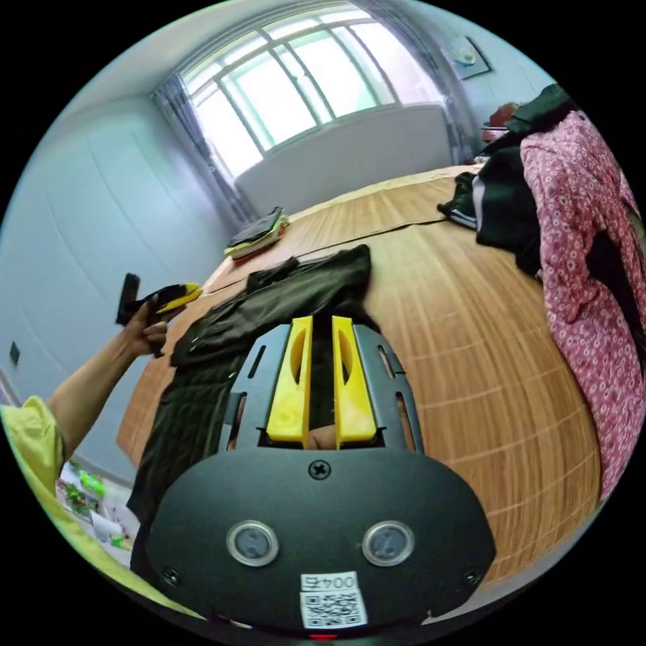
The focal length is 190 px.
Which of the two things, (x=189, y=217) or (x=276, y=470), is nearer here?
(x=276, y=470)

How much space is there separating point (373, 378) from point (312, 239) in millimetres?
638

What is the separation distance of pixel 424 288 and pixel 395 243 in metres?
0.18

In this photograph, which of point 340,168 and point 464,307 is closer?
point 464,307

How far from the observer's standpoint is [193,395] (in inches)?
12.01

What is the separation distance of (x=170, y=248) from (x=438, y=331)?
1.67 m

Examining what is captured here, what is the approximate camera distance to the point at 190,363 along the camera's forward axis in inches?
14.54

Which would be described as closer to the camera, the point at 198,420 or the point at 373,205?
the point at 198,420

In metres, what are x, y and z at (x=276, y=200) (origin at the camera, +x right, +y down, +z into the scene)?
(-0.446, -1.183, 1.479)

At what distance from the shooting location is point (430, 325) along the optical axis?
0.23 metres

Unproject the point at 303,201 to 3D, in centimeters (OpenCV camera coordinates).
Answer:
(-19.5, -112.9, 145.7)

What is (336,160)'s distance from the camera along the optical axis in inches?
46.29

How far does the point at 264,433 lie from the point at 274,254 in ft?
2.33

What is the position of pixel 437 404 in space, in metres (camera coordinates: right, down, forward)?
(0.115, 0.079, 0.164)

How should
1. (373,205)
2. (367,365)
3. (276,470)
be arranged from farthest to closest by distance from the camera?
(373,205) > (367,365) > (276,470)

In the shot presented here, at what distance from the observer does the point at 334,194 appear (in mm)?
1375

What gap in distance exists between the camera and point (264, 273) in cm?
52.0

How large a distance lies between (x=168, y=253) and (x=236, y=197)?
2.872 feet

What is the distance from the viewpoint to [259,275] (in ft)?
1.74

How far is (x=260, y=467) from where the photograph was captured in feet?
0.14

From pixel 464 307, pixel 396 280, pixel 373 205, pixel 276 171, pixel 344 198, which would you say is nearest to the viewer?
pixel 464 307

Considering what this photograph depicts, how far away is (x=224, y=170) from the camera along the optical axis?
1.34m

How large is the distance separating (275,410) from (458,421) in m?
0.18
